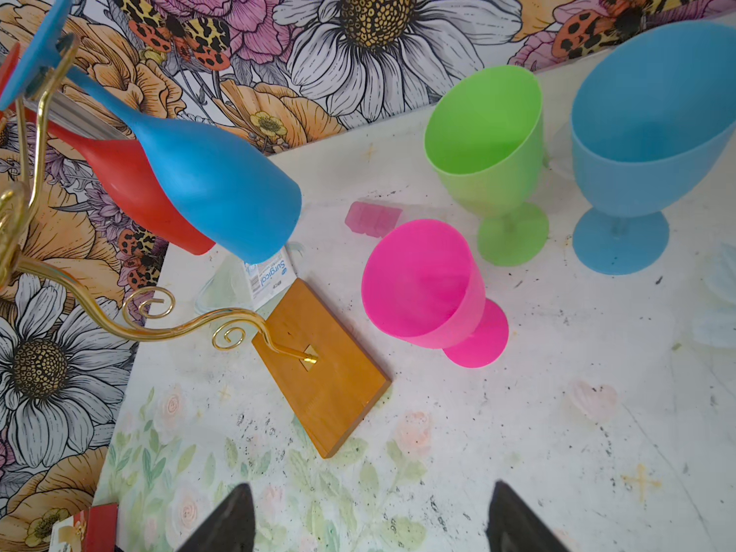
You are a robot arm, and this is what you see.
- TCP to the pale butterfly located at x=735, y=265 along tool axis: 20 centimeters
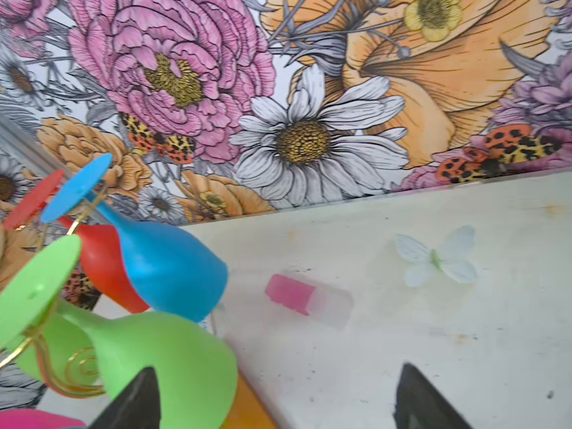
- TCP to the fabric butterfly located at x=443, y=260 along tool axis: 29 centimeters
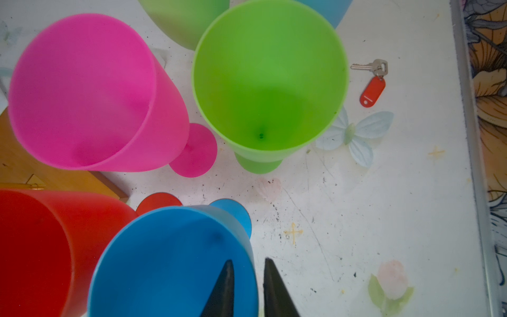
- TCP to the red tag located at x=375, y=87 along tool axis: 22 centimeters
